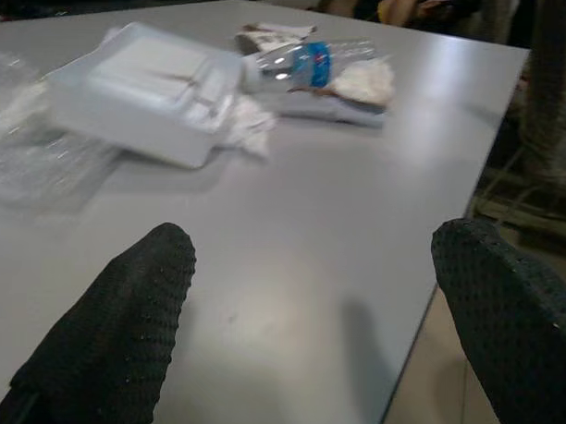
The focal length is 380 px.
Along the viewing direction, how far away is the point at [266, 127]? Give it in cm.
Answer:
34.6cm
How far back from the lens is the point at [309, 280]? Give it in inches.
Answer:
7.7in
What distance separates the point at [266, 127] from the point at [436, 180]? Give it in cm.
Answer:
15.4cm
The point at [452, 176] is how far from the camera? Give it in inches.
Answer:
12.1in
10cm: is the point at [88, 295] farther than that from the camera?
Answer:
no
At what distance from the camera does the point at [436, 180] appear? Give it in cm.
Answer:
30.0cm
